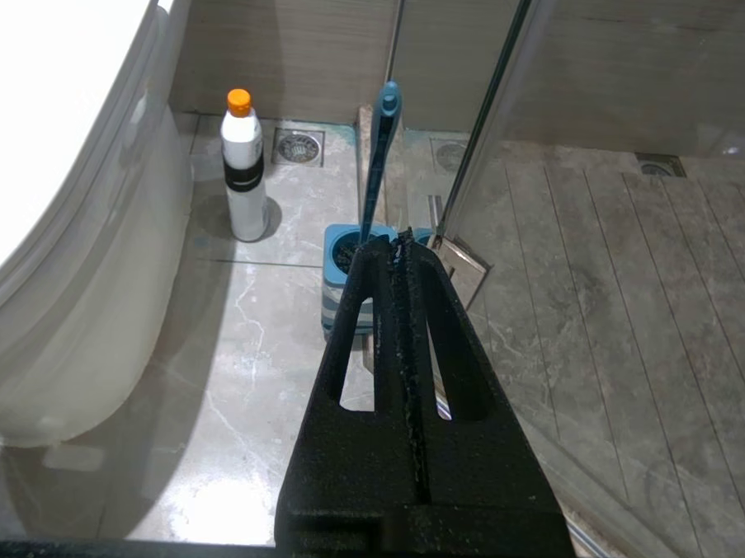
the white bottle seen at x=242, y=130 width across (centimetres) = 5.8
